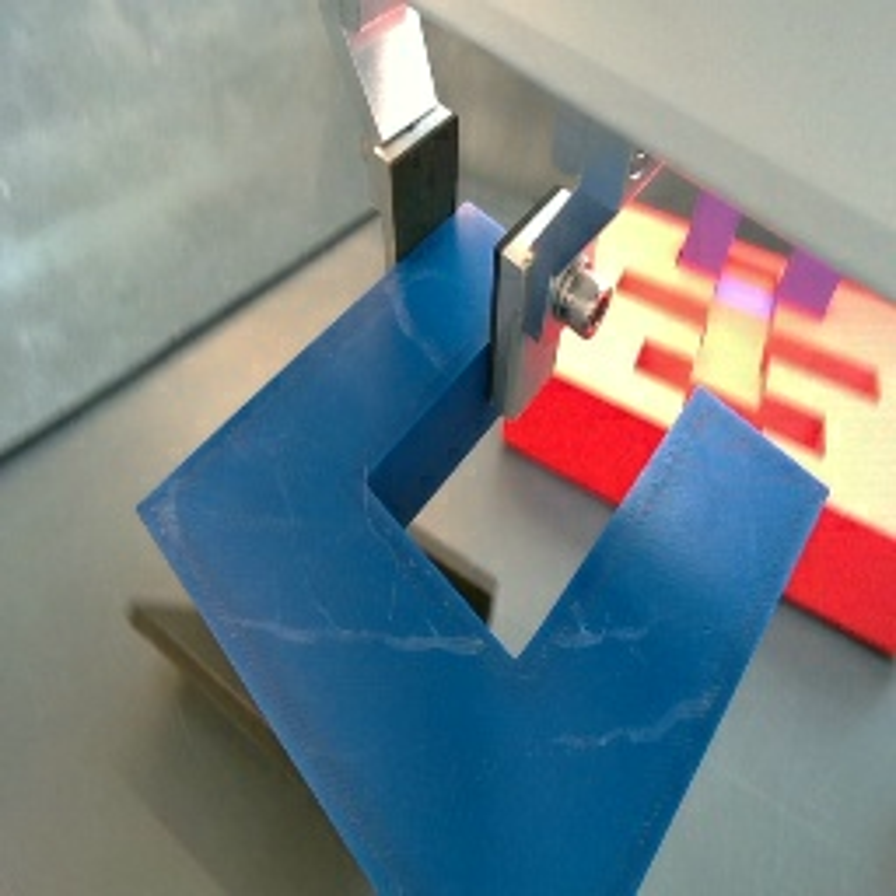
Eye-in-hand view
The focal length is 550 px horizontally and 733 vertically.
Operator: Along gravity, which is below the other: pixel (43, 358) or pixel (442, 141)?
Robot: It's pixel (43, 358).
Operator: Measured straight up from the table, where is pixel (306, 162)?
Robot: It's 0.042 metres up.
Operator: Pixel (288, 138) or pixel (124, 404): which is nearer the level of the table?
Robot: It's pixel (124, 404).
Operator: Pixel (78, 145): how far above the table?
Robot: Its height is 0.083 metres.
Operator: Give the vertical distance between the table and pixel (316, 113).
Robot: Its height is 0.062 metres.
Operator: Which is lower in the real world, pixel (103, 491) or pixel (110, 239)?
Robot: Pixel (103, 491) is lower.
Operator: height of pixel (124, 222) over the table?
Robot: It's 0.053 metres up.
